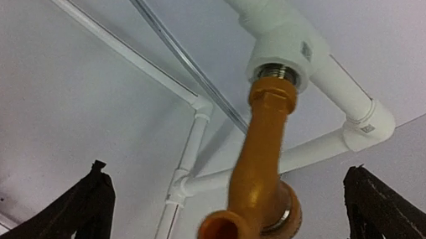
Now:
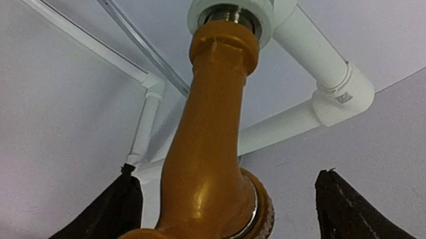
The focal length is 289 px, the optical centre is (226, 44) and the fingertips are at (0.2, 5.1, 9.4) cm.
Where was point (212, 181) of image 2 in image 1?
[262, 186]
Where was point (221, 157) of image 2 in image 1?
[268, 171]
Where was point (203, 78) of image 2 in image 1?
[258, 117]
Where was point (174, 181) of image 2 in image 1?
[237, 185]
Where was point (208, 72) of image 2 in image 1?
[261, 114]
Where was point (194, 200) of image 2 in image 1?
[251, 197]
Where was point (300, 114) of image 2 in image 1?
[332, 140]
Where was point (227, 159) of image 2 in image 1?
[272, 173]
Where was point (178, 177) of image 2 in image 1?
[240, 182]
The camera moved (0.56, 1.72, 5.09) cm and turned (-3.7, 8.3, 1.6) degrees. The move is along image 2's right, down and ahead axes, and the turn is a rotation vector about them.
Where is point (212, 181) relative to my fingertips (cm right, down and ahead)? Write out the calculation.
Same point in image 1: (262, 186)
Lens distortion: too large to triangulate
Estimated depth ~ 8.0 cm
Right of the camera ~ -0.4 cm
Down from the camera ~ 4.1 cm
Offset = (right, down, depth) - fingertips = (-0.4, 4.1, 8.0) - (0.2, 5.1, 9.4) = (-0.6, -1.0, -1.4) cm
Between the fingers? maybe
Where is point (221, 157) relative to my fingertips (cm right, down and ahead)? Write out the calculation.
Same point in image 1: (268, 171)
Lens distortion: too large to triangulate
Estimated depth ~ 8.6 cm
Right of the camera = (x - centre x) * depth / focal length = (221 - 226) * 8.6 / 289 = -0.1 cm
Down from the camera = (y - centre y) * depth / focal length = (157 - 44) * 8.6 / 289 = 3.4 cm
Offset = (right, down, depth) - fingertips = (-0.1, 3.4, 8.6) - (0.2, 5.1, 9.4) = (-0.3, -1.7, -0.8) cm
Between the fingers? maybe
